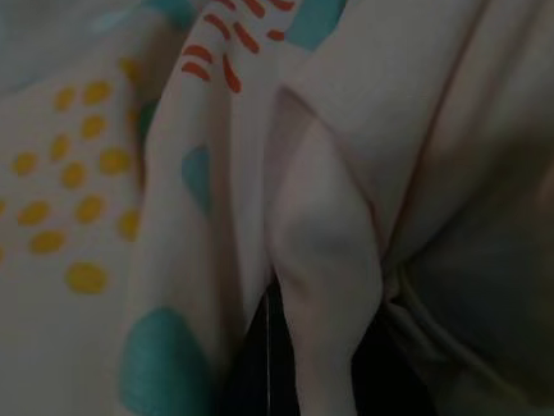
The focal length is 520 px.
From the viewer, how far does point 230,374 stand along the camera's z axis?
7.2cm

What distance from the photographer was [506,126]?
7.6 cm

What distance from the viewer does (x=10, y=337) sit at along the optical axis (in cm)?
8.9

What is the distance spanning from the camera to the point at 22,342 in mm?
88

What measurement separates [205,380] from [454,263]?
0.045 metres

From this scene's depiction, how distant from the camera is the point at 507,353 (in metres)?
0.091

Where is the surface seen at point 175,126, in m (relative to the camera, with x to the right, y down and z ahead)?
(-0.018, -0.015, 0.094)

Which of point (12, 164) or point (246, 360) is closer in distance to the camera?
point (246, 360)

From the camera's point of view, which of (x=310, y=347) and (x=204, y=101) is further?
(x=204, y=101)

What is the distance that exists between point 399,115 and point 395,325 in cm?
3.7

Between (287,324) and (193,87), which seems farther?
(193,87)

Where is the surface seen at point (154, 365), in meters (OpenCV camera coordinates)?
(-0.017, 0.022, 0.071)

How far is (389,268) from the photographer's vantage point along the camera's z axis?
3.39 inches

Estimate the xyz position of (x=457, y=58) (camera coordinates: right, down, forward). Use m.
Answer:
(0.025, -0.021, 0.073)

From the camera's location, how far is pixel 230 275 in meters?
0.086

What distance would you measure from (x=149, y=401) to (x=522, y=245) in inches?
2.36

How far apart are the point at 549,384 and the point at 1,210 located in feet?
0.362

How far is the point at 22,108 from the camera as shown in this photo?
4.93 inches

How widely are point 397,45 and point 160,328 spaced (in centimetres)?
5.2

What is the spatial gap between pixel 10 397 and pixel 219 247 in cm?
4.2

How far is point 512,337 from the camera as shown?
0.293 feet
